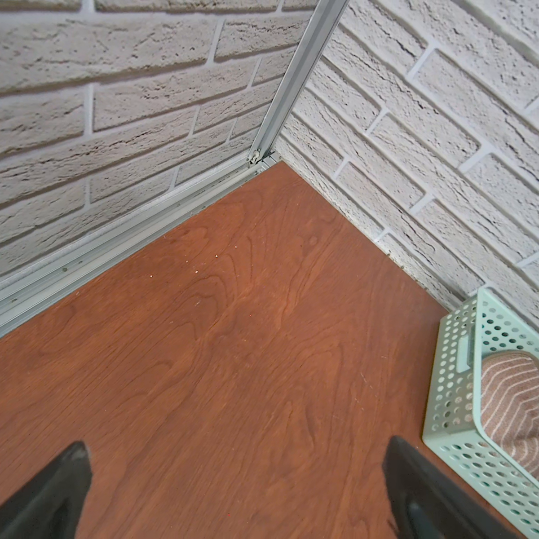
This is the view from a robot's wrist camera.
1. How far ahead, along the approach direction, is the basket seen at (502, 483) from the gripper fingers? (in inches)
approx. 6 inches
2. Should the hand be moved left or right to match up with the basket seen at (502, 483)?
right
3. Homework: in the wrist camera image, how far above or below the gripper axis is the basket seen at (502, 483)? (in inches)
down: 11 inches
